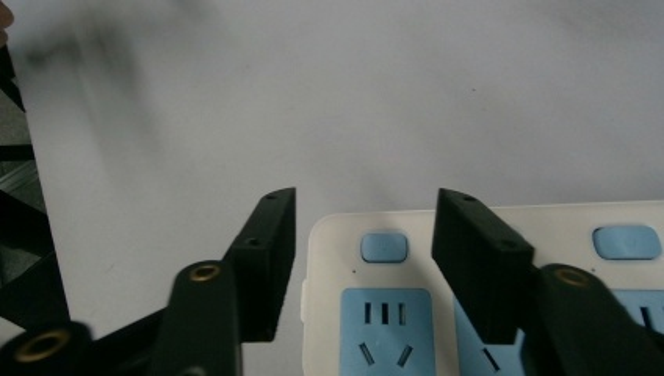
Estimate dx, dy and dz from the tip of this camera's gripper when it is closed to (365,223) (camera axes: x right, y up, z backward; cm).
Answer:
(0.6, -0.8, -3.1)

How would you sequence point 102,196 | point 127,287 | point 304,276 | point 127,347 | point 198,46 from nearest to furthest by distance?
point 127,347 < point 304,276 < point 127,287 < point 102,196 < point 198,46

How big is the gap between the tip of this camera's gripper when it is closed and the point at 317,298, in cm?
4.7

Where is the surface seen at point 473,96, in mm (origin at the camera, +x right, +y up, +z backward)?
(77, 49, -183)

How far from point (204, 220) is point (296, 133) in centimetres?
7.4

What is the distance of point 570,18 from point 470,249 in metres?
0.179

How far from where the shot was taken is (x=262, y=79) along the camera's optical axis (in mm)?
225

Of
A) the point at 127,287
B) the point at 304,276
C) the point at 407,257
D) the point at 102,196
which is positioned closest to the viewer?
the point at 407,257

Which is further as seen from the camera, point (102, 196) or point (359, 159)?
point (102, 196)

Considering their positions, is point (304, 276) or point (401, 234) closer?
point (401, 234)

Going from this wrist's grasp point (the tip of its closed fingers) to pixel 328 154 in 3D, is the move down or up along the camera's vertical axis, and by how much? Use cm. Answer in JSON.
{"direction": "up", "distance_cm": 2.5}

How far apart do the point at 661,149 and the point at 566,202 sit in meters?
0.048

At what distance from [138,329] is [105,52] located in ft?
0.965

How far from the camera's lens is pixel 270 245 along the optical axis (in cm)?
7.4

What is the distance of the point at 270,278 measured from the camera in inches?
2.86

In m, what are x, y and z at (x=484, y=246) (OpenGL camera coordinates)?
(0.034, -0.013, -0.075)

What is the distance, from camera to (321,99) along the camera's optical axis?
207mm

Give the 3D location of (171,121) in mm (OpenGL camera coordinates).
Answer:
(-109, 45, -232)

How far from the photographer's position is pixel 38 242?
0.484 m

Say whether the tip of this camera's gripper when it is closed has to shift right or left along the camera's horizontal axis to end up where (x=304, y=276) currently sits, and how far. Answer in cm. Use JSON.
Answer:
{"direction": "left", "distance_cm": 2.2}

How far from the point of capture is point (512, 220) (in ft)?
0.426

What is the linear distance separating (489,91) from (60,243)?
10.84 inches

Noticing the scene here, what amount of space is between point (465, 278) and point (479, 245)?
0.011 m

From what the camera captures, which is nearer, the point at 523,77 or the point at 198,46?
the point at 523,77

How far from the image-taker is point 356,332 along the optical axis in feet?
0.420

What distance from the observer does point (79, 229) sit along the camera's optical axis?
0.714ft

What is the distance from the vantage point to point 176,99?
0.782 ft
